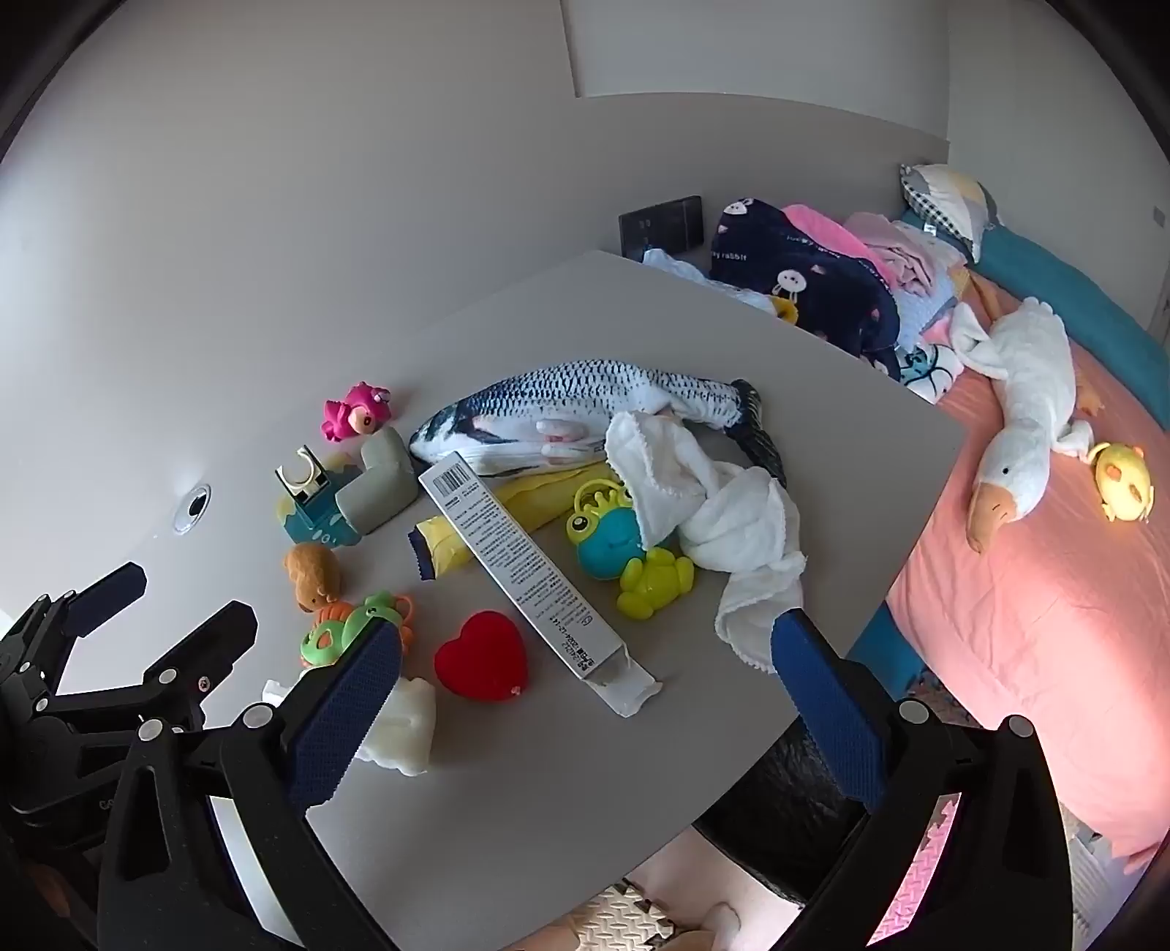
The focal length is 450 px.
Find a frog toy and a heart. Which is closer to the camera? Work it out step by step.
Frog toy: pixel (651, 582), depth ≈ 22.6 cm
Heart: pixel (481, 665), depth ≈ 20.4 cm
Comparison: 20.4 < 22.6
Closer: heart
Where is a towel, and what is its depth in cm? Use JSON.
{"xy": [737, 523], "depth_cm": 21.1}
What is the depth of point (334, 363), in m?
0.416
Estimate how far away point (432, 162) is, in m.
0.350
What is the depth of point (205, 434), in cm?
34.8
